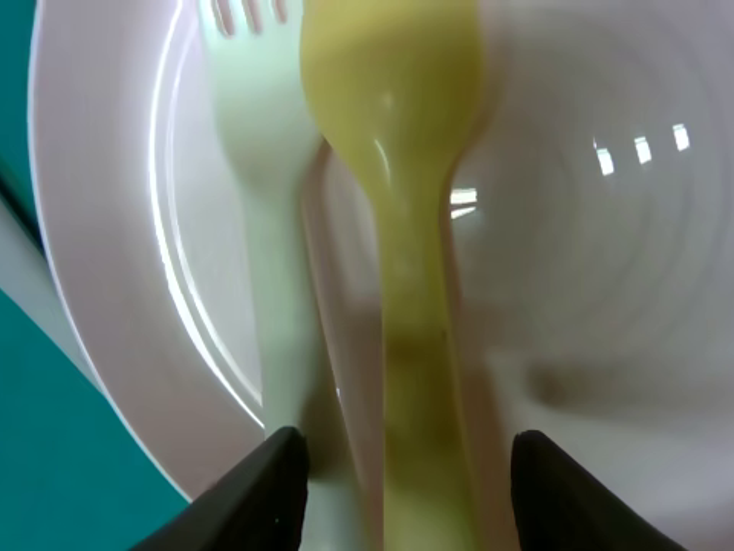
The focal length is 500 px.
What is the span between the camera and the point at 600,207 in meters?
0.093

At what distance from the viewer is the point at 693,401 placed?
9.5cm

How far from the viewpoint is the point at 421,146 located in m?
0.094

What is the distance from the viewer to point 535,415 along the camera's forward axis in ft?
0.348

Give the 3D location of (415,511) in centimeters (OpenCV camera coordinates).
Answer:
(1.0, 4.7, 9.9)

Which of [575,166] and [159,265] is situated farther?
[159,265]

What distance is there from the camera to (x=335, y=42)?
9.3 cm

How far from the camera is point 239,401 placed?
0.122 meters

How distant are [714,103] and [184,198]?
10.8 cm

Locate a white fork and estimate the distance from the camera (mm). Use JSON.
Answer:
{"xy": [254, 92], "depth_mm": 105}

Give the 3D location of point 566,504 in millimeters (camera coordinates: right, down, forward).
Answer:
(27, 30, 64)

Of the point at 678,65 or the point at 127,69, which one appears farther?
the point at 127,69

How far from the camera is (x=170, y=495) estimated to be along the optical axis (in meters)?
0.148

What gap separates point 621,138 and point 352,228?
0.188 feet

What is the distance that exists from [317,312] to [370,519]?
49 mm

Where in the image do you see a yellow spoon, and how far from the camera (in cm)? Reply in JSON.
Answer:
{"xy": [389, 106], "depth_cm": 9.3}

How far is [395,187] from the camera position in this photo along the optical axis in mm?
97

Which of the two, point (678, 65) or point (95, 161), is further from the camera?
point (95, 161)

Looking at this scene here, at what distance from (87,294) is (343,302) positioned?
5.6 cm
